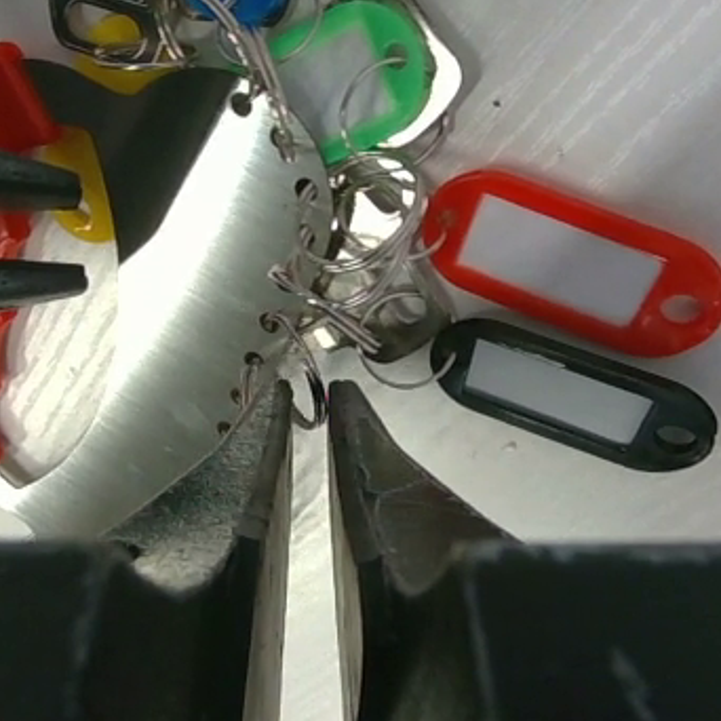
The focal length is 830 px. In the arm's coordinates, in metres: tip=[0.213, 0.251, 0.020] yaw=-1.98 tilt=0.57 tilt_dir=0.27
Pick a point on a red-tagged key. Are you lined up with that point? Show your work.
Red-tagged key: pixel (603, 277)
Spot straight below the gripper: (328, 370)
Error right in the picture ≈ 0.047 m
Error up in the picture ≈ 0.026 m
Picture right, in the arm's axes = (cos(yaw), sin(yaw)) = (cos(-1.98), sin(-1.98)) = (-0.398, -0.917)
Picture up, in the arm's axes = (-sin(yaw), cos(yaw)) = (0.917, -0.398)
Move = error right × picture right + error up × picture up = 0.047 × (-0.398, -0.917) + 0.026 × (0.917, -0.398) = (0.005, -0.053) m
Goal = tip + move = (0.213, 0.251) + (0.005, -0.053) = (0.218, 0.198) m
Distance to move = √(0.005² + (-0.053)²) = 0.053 m
Lined up (within 0.02 m)? 0.053 ≥ 0.02, so no
